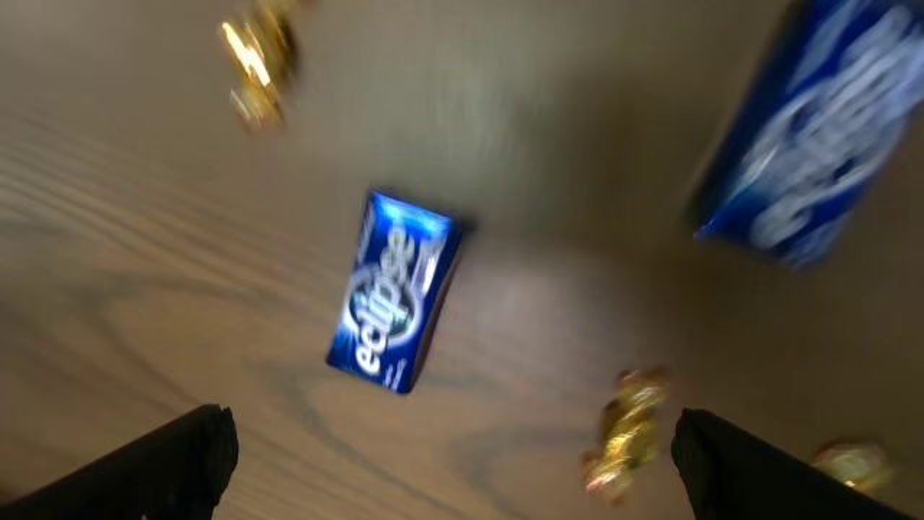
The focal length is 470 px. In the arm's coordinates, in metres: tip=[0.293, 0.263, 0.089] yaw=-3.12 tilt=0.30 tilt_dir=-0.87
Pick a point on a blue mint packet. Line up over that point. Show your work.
Blue mint packet: at (409, 237)
Going straight down, the gripper lands at: (511, 278)
Error right in the image ≈ -0.036 m
Error up in the image ≈ 0.020 m
Image right, in the arm's axes = (cos(yaw), sin(yaw)) = (cos(-3.12), sin(-3.12)) = (-1.000, -0.022)
Image up, in the arm's axes = (-sin(yaw), cos(yaw)) = (0.022, -1.000)
Move = error right × image right + error up × image up = -0.036 × (-1.000, -0.022) + 0.020 × (0.022, -1.000) = (0.036, -0.019) m
Goal = tip + move = (0.293, 0.263) + (0.036, -0.019) = (0.329, 0.244) m
Distance to move = √(0.036² + (-0.019)²) = 0.041 m
Lined up before the move (within 0.02 m)? 0.041 ≥ 0.02, so no
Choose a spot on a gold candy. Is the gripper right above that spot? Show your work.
Gold candy: at (627, 452)
Going straight down, the gripper lands at: (511, 278)
Error right in the image ≈ 0.051 m
Error up in the image ≈ -0.064 m
Image right, in the arm's axes = (cos(yaw), sin(yaw)) = (cos(-3.12), sin(-3.12)) = (-1.000, -0.022)
Image up, in the arm's axes = (-sin(yaw), cos(yaw)) = (0.022, -1.000)
Move = error right × image right + error up × image up = 0.051 × (-1.000, -0.022) + (-0.064) × (0.022, -1.000) = (-0.052, 0.063) m
Goal = tip + move = (0.293, 0.263) + (-0.052, 0.063) = (0.241, 0.326) m
Distance to move = √((-0.052)² + 0.063²) = 0.082 m
Lined up (within 0.02 m)? 0.082 ≥ 0.02, so no
